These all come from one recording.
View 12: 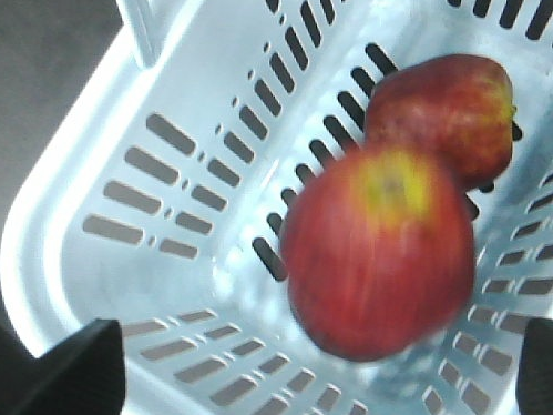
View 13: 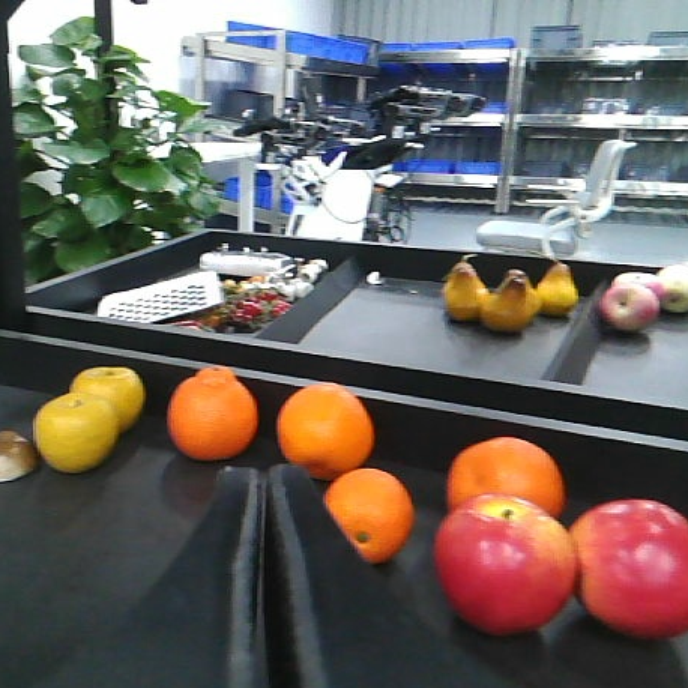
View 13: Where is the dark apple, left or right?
right
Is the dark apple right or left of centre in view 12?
right
